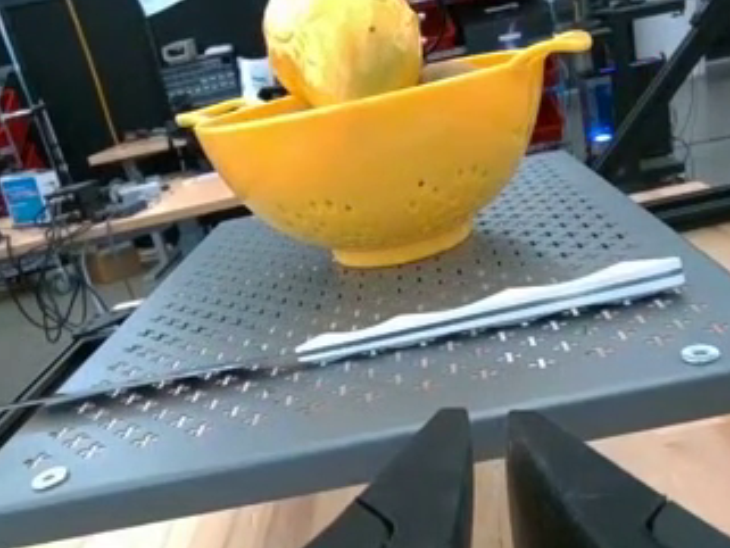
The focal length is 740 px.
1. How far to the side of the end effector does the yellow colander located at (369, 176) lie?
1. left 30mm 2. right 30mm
1
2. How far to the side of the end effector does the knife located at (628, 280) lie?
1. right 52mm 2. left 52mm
1
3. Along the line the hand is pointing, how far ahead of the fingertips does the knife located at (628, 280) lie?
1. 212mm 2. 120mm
2
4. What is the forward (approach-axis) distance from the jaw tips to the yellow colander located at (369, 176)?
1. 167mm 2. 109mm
1
